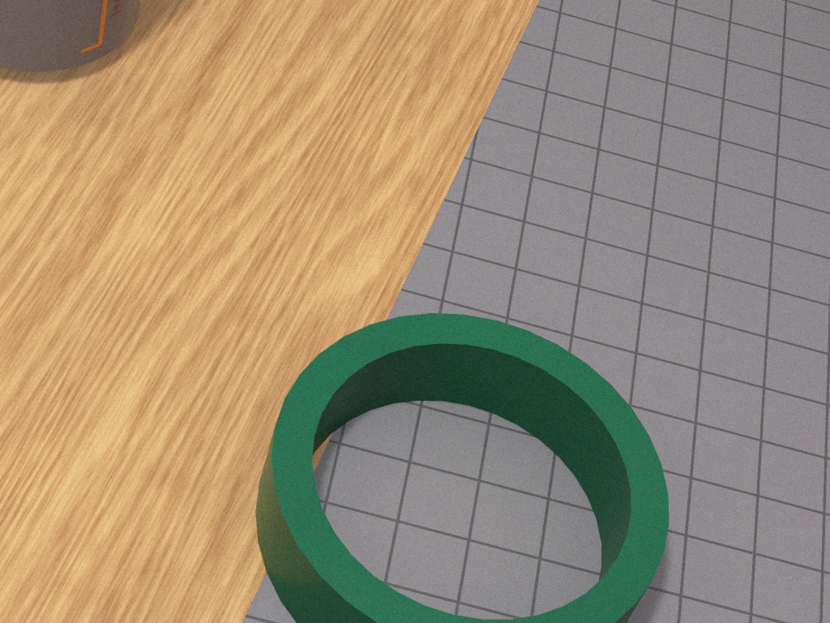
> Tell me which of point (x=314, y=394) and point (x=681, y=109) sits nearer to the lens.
point (x=314, y=394)
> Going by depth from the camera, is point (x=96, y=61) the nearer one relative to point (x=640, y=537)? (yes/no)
no
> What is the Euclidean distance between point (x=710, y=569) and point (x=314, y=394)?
approx. 4.3 inches
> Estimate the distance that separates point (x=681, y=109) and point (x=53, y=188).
approx. 7.5 inches
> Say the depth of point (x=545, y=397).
approx. 18.9 inches
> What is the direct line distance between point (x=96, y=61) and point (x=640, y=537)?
approx. 8.1 inches
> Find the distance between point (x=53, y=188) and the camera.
approx. 20.0 inches
